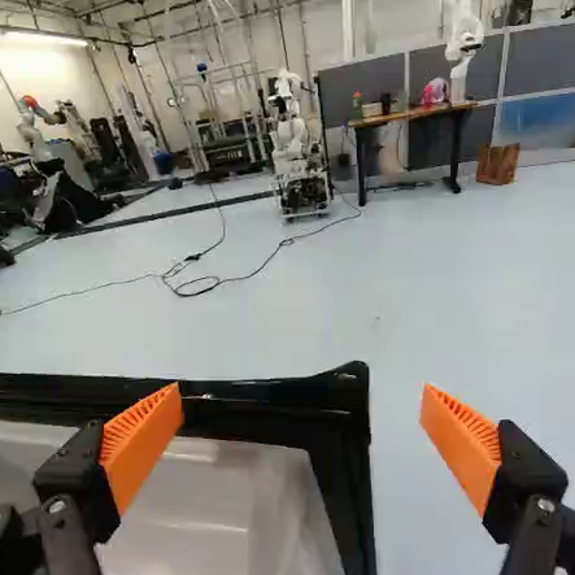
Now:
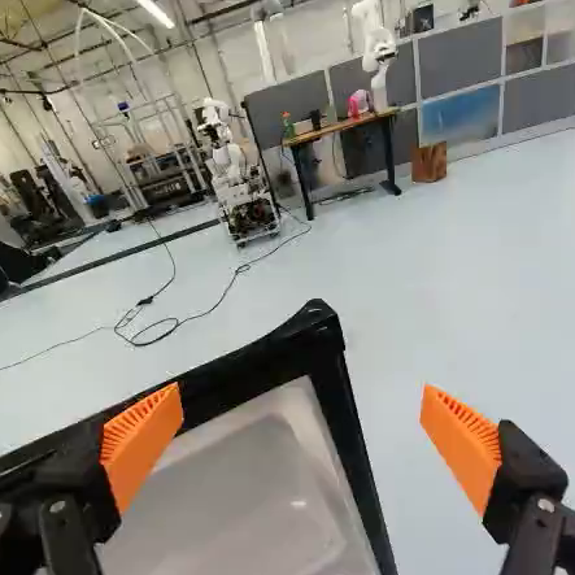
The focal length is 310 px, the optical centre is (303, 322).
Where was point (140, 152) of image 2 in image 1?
[210, 115]
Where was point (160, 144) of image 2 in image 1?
[230, 110]
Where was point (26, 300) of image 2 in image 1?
[90, 239]
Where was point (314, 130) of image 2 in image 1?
[383, 114]
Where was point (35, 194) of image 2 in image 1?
[110, 142]
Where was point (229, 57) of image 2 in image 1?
[311, 29]
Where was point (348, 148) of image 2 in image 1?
[414, 138]
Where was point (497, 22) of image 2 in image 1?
out of view
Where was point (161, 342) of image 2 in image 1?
[201, 296]
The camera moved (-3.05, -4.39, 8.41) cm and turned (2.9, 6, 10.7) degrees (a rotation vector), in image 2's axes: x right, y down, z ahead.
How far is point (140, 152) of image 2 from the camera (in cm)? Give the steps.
In image 1: (210, 115)
Lens distortion: small
With the camera's turn undone = (210, 115) rotated by (-2.9, -6, -10.7) degrees = (140, 152)
Disparity in x = 140 - 140 = 0 px, too small to triangulate
Depth by eye: about 632.8 cm
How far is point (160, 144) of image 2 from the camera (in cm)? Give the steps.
In image 1: (230, 110)
Lens distortion: small
With the camera's turn undone = (230, 110) rotated by (-2.9, -6, -10.7) degrees = (160, 145)
Disparity in y = 145 - 144 = 1 px, too small to triangulate
Depth by eye: about 646.7 cm
